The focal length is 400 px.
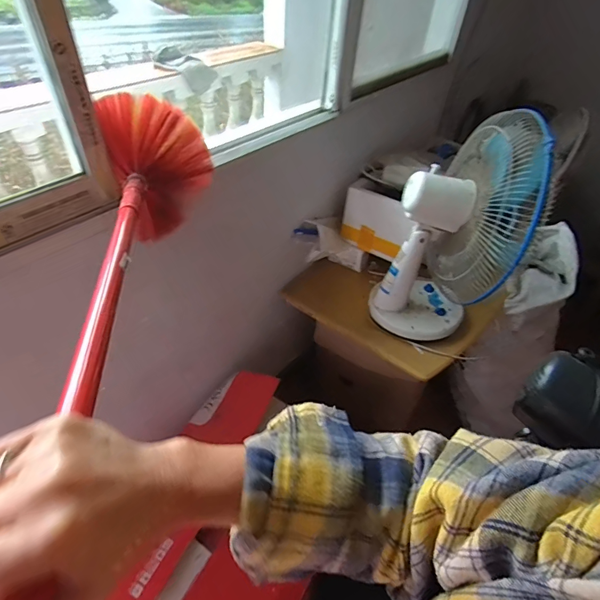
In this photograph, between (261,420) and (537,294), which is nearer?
(261,420)

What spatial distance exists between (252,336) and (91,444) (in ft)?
3.86

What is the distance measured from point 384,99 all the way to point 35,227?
1.25m

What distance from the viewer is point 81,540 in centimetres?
17.7

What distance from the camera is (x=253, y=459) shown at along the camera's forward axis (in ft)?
0.85

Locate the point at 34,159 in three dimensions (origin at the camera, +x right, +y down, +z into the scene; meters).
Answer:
(-1.152, -0.611, 1.714)

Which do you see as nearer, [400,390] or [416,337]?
[416,337]

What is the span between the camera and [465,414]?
1516mm

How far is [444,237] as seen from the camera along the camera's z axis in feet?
3.11

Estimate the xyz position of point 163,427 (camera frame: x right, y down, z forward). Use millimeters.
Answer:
(-437, 408, 1268)

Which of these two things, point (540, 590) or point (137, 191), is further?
point (137, 191)

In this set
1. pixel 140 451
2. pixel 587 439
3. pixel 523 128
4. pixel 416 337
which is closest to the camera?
pixel 140 451

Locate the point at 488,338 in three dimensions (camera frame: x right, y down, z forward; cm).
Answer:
(57.5, 11.8, 120.6)

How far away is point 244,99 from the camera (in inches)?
102.85

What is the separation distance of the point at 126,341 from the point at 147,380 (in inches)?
5.64

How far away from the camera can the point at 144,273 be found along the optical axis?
1.24 meters

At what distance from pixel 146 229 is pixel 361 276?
749 mm

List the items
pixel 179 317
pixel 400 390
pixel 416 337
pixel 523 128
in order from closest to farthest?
1. pixel 523 128
2. pixel 416 337
3. pixel 179 317
4. pixel 400 390

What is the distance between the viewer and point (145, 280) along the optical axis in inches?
49.17

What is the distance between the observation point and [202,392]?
1346 millimetres

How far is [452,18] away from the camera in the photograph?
145.8cm

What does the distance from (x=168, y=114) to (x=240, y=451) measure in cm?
51.8

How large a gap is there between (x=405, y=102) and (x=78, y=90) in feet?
4.15
